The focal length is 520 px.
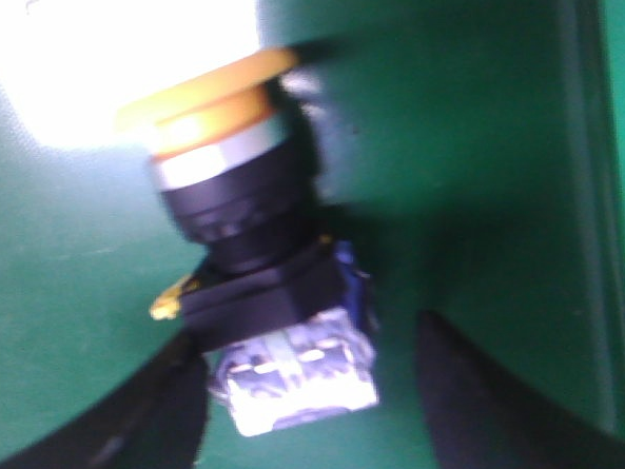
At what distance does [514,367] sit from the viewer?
0.143 meters

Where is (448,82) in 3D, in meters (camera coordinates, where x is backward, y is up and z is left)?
(-0.121, 0.036, -0.032)

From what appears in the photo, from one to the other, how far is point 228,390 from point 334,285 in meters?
0.030

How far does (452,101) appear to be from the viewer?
12.2cm

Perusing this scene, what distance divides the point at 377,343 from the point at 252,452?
5.1 cm

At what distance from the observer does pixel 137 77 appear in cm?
12.2

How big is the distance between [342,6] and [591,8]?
5.6cm

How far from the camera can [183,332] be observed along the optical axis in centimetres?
10.7

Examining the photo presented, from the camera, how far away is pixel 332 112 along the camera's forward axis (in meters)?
0.124

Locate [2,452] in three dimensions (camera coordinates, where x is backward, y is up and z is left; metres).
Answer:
(-0.162, -0.067, 0.095)

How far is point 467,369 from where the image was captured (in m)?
0.089

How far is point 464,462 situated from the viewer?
90mm

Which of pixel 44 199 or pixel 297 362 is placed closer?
pixel 297 362

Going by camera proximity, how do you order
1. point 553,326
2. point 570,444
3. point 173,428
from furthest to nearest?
point 553,326
point 173,428
point 570,444

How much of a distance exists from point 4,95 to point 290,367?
0.095 m

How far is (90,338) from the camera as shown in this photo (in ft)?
0.485

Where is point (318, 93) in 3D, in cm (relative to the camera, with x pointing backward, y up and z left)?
(-12.3, 3.4, -0.2)

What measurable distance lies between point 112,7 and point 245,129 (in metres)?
0.048

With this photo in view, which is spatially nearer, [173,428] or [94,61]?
[173,428]

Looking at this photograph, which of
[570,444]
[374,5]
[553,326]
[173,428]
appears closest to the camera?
[570,444]

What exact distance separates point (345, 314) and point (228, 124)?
0.044 meters

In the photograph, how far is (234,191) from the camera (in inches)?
3.96
